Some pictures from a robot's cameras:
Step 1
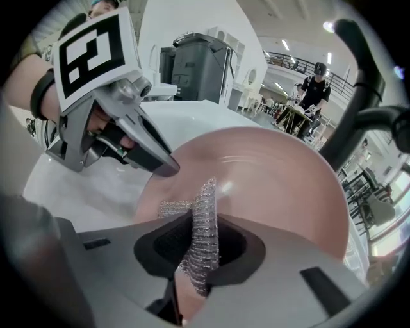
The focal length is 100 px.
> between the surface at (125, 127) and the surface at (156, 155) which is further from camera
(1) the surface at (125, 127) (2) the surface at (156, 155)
(2) the surface at (156, 155)
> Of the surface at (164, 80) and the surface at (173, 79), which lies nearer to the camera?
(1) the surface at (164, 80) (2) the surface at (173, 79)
(2) the surface at (173, 79)
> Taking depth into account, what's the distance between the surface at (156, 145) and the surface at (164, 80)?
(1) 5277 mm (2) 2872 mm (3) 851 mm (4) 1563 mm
(4) 1563 mm
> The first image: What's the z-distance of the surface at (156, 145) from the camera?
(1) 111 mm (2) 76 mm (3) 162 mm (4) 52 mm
(1) 111 mm
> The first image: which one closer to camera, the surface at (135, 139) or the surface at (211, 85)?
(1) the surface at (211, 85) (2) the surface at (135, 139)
(2) the surface at (135, 139)
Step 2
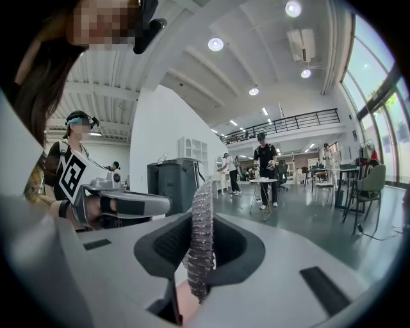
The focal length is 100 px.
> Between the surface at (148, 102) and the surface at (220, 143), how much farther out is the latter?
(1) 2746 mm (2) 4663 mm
(1) 2746 mm
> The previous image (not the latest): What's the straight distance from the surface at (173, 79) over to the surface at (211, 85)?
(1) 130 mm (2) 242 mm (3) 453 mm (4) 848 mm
(3) 453 mm
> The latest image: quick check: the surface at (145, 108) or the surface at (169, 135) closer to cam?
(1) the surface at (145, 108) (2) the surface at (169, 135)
(1) the surface at (145, 108)
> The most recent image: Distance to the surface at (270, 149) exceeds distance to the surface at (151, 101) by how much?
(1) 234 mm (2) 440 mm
(1) 234 mm
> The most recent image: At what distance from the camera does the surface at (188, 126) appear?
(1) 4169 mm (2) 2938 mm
(2) 2938 mm
